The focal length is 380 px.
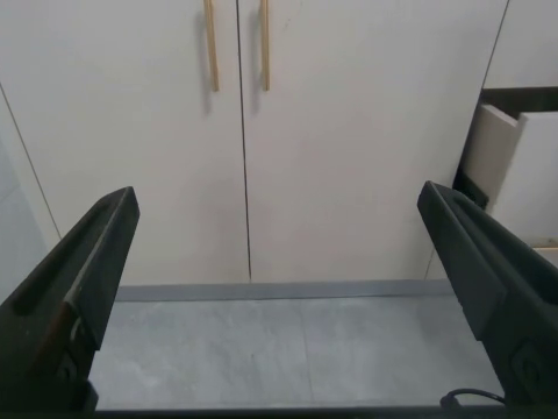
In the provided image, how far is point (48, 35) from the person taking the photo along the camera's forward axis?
562 mm

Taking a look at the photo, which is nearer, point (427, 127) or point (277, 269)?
point (427, 127)

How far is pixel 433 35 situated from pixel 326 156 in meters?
0.254

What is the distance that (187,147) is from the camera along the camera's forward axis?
2.245 ft

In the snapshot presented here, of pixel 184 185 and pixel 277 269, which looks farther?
pixel 277 269

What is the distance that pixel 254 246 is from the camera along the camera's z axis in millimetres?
829

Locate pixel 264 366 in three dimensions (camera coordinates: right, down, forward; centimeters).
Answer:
(-3.4, 35.6, 85.3)

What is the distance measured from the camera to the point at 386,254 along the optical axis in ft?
2.835

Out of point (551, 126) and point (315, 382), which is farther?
point (315, 382)

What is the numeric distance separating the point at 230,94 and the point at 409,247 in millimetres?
511

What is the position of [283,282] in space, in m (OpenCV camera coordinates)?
(0.008, 0.173, 0.897)

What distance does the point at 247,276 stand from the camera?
88.2cm

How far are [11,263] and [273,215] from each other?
51.1cm

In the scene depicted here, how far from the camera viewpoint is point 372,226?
2.675 feet

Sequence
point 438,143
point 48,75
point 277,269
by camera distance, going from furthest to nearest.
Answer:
point 277,269, point 438,143, point 48,75

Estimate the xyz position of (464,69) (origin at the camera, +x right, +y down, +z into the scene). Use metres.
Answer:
(0.302, -0.229, 0.641)

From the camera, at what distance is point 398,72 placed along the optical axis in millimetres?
635

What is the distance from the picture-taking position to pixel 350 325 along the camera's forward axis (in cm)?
93.8

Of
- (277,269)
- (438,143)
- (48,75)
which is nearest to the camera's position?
(48,75)

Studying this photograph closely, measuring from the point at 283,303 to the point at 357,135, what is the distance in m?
0.484

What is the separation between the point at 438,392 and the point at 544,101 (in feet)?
1.995

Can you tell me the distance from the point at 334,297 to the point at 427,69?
23.06 inches

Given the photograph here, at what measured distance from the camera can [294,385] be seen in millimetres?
823
